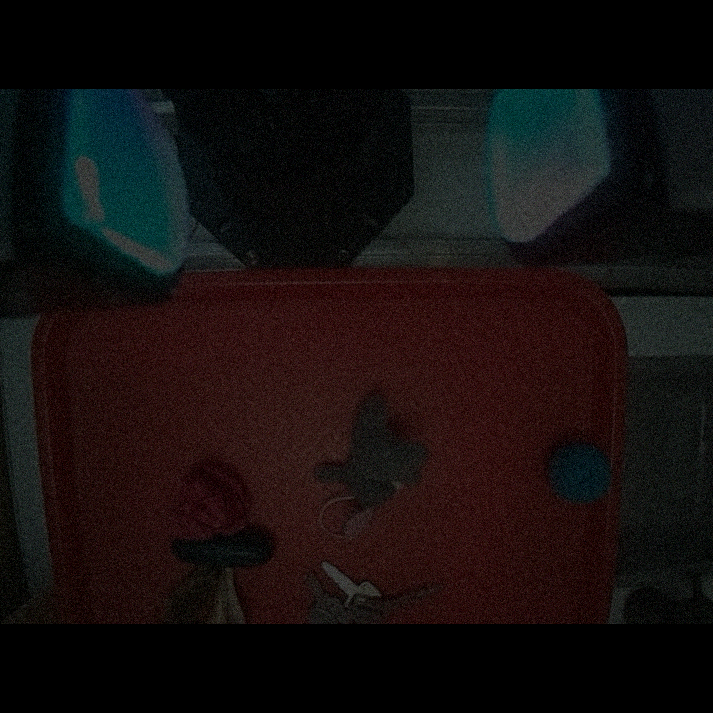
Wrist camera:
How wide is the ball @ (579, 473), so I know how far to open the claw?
4.1 centimetres
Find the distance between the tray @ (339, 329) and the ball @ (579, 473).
19.5 centimetres
